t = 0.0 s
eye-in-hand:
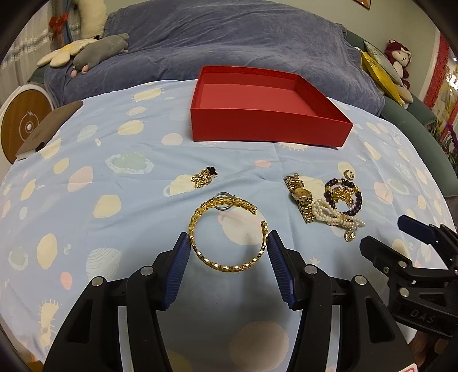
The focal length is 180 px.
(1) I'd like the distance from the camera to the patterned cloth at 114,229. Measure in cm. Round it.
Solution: 14
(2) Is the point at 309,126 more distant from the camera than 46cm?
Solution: No.
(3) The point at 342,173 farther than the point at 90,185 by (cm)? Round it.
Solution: 5
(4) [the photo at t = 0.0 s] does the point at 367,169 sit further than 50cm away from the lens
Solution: No.
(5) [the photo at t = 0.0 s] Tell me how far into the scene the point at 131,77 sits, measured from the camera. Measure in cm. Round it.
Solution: 65
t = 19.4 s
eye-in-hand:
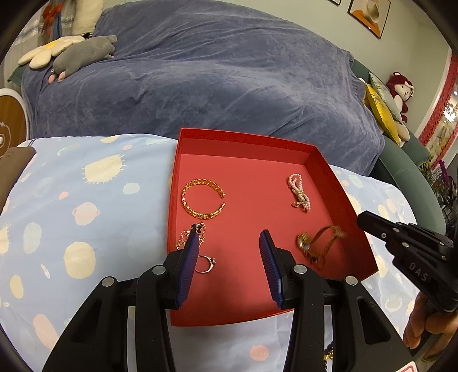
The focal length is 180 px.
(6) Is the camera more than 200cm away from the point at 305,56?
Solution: No.
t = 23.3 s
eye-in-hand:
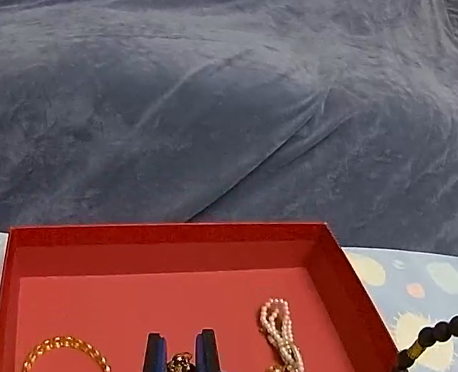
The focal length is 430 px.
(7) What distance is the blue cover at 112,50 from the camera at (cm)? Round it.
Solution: 71
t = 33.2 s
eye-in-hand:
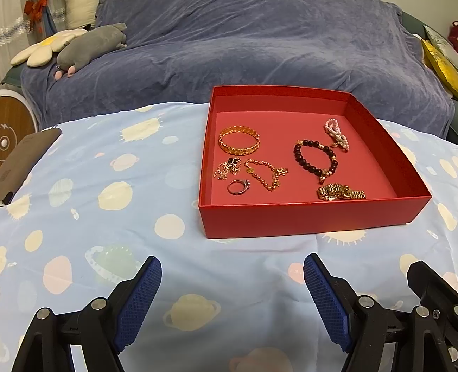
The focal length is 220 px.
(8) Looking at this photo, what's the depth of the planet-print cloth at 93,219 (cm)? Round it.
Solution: 21
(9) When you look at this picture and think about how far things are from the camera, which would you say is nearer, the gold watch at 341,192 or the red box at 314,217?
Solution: red box
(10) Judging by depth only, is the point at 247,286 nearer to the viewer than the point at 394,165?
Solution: Yes.
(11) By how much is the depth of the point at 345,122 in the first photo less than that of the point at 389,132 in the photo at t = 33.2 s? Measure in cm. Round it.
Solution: 13
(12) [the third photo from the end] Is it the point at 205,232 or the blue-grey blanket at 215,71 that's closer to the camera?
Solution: point at 205,232
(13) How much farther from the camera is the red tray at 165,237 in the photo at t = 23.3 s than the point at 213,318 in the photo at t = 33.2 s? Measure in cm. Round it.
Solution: 16
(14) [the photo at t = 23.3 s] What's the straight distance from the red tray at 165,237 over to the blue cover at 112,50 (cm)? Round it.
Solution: 52
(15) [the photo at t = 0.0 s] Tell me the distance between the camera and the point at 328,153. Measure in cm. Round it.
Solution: 24
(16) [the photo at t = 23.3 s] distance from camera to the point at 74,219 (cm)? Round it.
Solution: 74
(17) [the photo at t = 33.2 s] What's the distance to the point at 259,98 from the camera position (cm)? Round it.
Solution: 34
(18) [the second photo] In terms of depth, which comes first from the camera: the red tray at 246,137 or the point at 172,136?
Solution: red tray at 246,137
